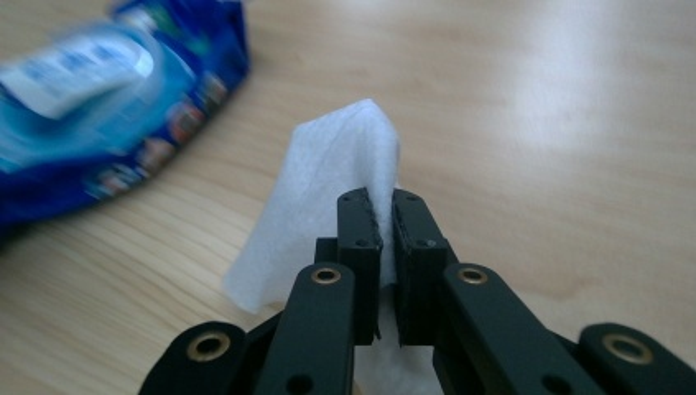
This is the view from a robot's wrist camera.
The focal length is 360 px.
The white wet wipe seen at (324, 198) and point (147, 157): which of them is farther from the lens?
Point (147, 157).
What distance separates point (435, 157) from the camera? I need it in millimeters. Roughly is fine.
Approximately 182 mm.
Distance from camera: which is greater, point (405, 106) or point (410, 237)?
Point (405, 106).
distance camera point (631, 160)
I need it in millimeters. Roughly is fine.
Approximately 172 mm.
So how far is the white wet wipe seen at (324, 198) from point (441, 343)? I need it in millimeters. Roughly is fine.
Approximately 70 mm.
Quick one: depth of point (441, 343)? I need it in millimeters. Roughly is fine.
Approximately 77 mm.
Depth reading at point (385, 223)? I need it in millimeters. Roughly is fine.
Approximately 95 mm.
How much distance lies between point (435, 157) and point (410, 237), point to point? I need it in millimeters. Roughly is fine.
Approximately 109 mm.
